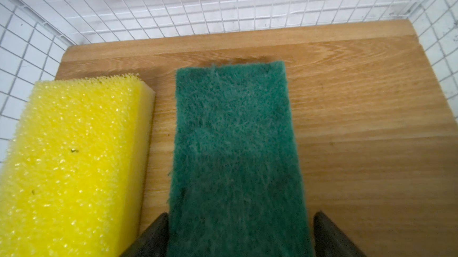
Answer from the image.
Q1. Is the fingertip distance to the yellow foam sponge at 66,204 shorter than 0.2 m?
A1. yes

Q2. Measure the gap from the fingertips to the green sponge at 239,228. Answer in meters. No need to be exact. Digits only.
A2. 0.01

